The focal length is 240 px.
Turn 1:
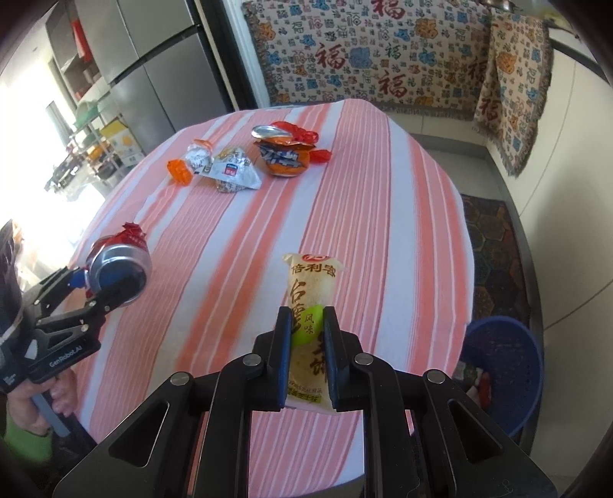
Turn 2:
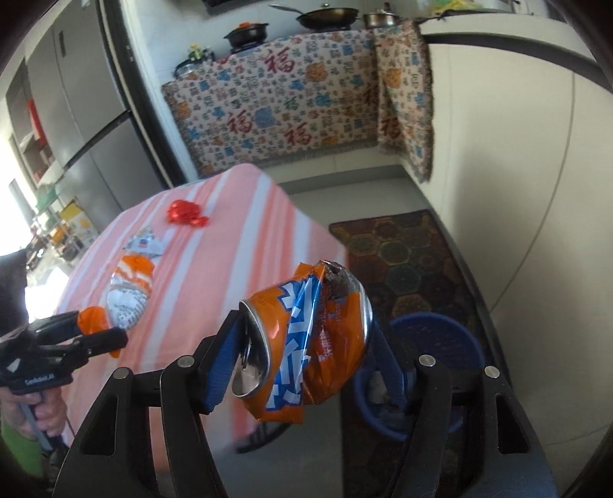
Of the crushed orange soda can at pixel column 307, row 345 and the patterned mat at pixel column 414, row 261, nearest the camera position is the crushed orange soda can.
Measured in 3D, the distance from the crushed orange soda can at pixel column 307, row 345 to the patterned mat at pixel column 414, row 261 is 0.810 m.
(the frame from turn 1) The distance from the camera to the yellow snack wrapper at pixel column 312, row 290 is 0.127 m.
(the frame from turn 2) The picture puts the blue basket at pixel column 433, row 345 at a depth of 0.460 m.
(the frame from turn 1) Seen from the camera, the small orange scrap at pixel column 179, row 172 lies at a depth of 0.320 m.
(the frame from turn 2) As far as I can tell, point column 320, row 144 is 1.012 m from the camera.
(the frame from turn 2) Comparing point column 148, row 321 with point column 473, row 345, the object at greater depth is point column 473, row 345.
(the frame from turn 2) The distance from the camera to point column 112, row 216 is 1.214 m.
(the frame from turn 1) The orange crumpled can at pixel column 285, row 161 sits 0.289 m from the camera.
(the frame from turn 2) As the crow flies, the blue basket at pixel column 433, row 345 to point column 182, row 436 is 0.558 m.
